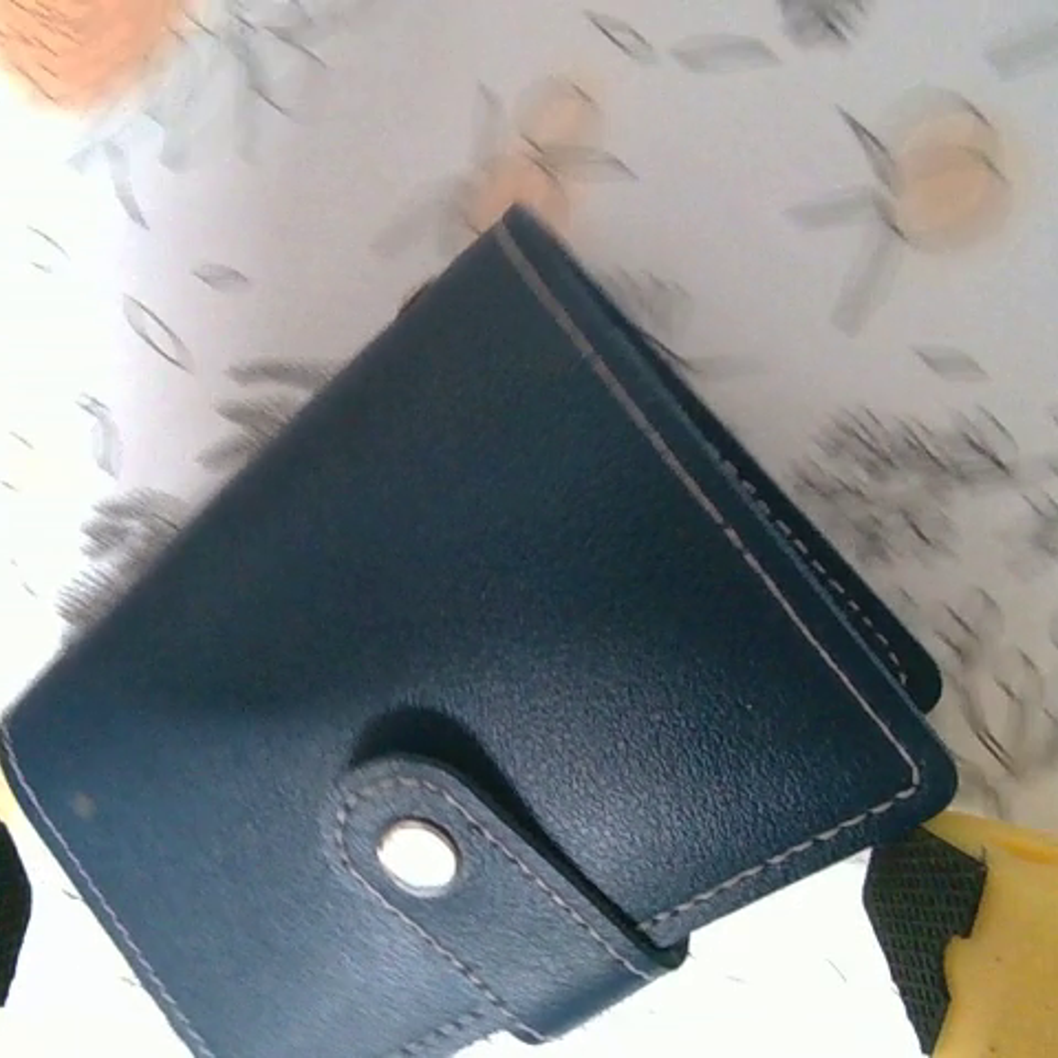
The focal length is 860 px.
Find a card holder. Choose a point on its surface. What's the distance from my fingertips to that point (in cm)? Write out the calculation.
Where the fingertips would meet: at (449, 856), depth ≈ 9.3 cm
Card holder: at (477, 662), depth ≈ 9.3 cm
Forward = object depth − fingertip depth = 9.3 − 9.3 = 0.0 cm
Right of the fingertips ≈ 0.3 cm
Down from the fingertips ≈ -2.1 cm
Straight-line distance = √(forward² + right² + down²) = √(0.0² + 0.3² + (-2.1)²) = 2.1 cm
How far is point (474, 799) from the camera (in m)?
0.093
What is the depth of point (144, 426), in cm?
13.0
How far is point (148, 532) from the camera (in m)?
0.132
